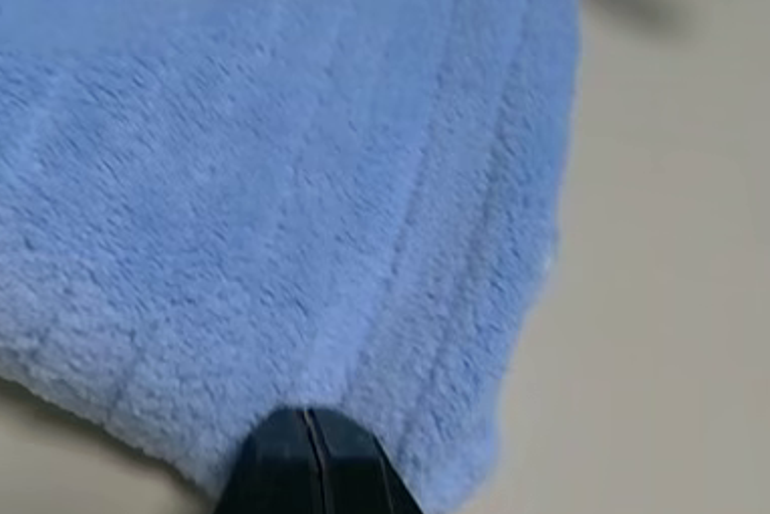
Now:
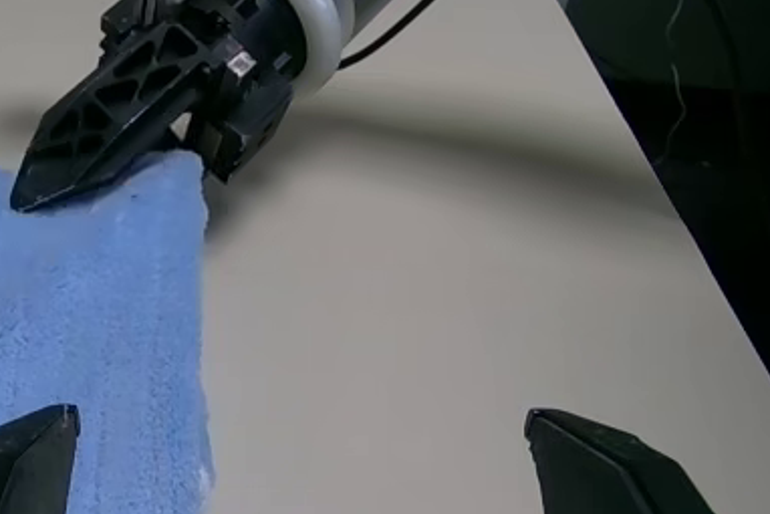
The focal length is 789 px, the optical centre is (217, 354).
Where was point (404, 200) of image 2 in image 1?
out of view
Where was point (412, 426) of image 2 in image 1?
out of view
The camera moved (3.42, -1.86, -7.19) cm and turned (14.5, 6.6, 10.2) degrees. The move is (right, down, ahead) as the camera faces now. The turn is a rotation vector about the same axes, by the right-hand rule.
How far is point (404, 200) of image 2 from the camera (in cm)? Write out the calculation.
In image 1: out of view, so can't triangulate
Depth ≈ 33.4 cm
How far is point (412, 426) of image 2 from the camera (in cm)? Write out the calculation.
In image 1: out of view, so can't triangulate
Depth ≈ 24.3 cm
